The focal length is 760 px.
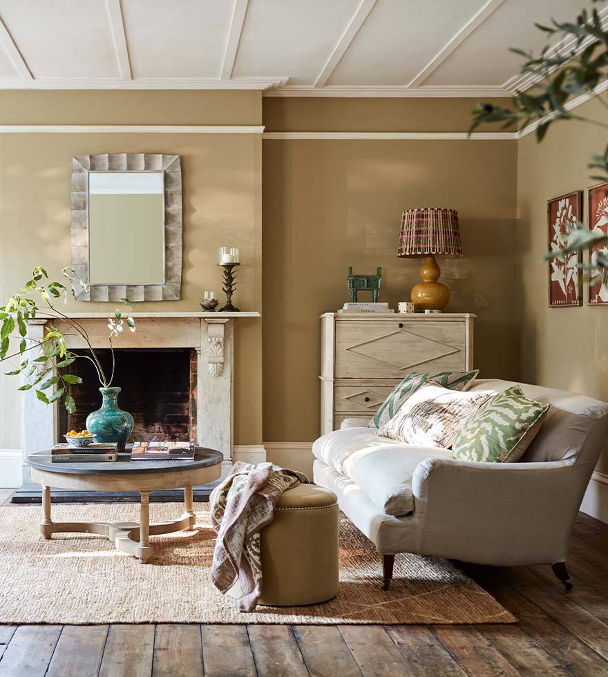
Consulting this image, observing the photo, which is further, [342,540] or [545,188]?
[545,188]

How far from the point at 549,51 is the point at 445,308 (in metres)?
1.90

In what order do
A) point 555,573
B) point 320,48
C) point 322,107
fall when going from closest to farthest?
point 555,573, point 320,48, point 322,107

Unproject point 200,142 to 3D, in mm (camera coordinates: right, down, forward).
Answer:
(-730, -1384, 5375)

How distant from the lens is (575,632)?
8.85ft

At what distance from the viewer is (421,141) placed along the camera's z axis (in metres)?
5.64

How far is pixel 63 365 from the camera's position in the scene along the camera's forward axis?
13.3 ft

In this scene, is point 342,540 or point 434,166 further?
point 434,166

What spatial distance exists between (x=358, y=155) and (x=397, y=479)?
3.15m

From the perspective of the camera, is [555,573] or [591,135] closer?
[555,573]

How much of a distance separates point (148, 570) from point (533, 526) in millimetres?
1675

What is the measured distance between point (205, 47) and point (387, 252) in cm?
195

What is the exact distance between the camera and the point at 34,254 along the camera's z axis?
17.5 feet

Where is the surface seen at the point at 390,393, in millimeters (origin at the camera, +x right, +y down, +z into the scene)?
(577, 369, 5105)

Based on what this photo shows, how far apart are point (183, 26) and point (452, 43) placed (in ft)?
5.29

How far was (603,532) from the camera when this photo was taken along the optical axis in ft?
13.6

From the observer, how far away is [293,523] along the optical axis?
9.52ft

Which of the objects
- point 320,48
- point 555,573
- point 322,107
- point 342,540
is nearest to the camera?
point 555,573

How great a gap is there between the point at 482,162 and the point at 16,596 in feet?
14.2

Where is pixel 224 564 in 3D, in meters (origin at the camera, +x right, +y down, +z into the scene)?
(-0.30, 0.86, 2.90)

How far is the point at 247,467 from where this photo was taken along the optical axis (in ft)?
11.0

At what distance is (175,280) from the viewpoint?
5.33 meters

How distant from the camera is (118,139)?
5348mm
